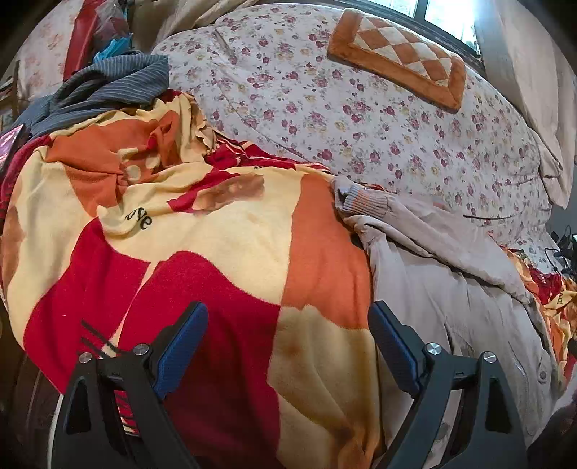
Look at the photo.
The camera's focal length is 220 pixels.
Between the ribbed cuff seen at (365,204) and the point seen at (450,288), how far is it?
Estimated: 5.6 inches.
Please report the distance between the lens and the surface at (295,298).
Looks like 6.5 inches.
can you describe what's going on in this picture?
a couch with floral upholstery is covered by a bright blanket in red, orange and yellow patches. a grey garment is draped over the blanket on the right, and some darker grey fabric is bunched up at the upper left. two dark gripper fingers poke in from the bottom of the view.
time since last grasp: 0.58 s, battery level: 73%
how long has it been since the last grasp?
0.58 s
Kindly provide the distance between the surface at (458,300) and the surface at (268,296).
It comes to 8.0 inches.
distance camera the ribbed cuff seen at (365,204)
Roughly 9.7 inches.
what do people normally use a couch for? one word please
sitting
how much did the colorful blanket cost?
i can't tell its price from the photo.
